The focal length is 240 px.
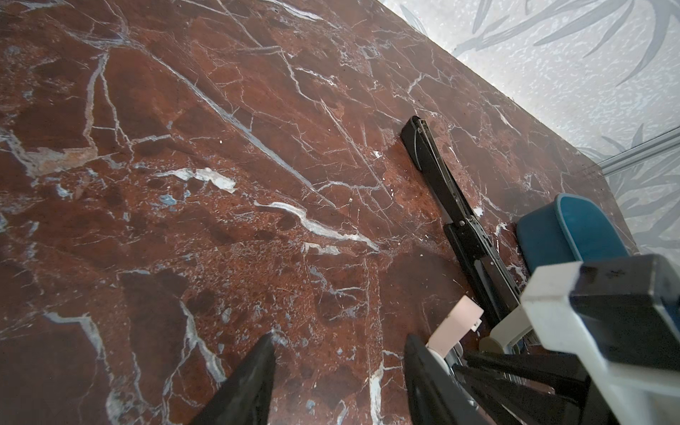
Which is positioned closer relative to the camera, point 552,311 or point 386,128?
point 552,311

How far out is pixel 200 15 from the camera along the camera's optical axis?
0.26 metres

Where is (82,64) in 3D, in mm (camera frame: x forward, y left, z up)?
(187, 203, 109)

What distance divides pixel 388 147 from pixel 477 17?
1.372ft

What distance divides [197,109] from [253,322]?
179mm

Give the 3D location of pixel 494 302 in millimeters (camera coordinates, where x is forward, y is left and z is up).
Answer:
(269, -172, -94)

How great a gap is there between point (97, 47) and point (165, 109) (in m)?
0.07

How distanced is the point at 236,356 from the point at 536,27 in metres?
0.74

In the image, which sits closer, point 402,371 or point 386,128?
point 402,371

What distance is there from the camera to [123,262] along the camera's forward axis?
0.502 feet

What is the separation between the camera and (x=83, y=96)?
0.18m

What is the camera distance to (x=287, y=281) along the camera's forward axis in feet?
0.64

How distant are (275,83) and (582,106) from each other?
0.78 meters

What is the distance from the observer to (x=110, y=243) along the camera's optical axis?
0.505 feet

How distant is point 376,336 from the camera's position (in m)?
0.21

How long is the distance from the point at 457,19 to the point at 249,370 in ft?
2.19

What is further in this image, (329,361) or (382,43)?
(382,43)

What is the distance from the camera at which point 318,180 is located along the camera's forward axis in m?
0.24

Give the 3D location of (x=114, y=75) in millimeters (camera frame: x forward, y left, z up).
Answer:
(194, 184, 104)

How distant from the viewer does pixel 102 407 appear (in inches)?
5.01

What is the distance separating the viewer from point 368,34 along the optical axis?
1.318 ft

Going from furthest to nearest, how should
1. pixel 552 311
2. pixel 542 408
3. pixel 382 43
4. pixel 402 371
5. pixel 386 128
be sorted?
pixel 382 43, pixel 386 128, pixel 402 371, pixel 542 408, pixel 552 311

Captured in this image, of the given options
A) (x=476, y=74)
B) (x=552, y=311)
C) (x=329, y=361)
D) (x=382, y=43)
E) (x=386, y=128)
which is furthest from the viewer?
(x=476, y=74)
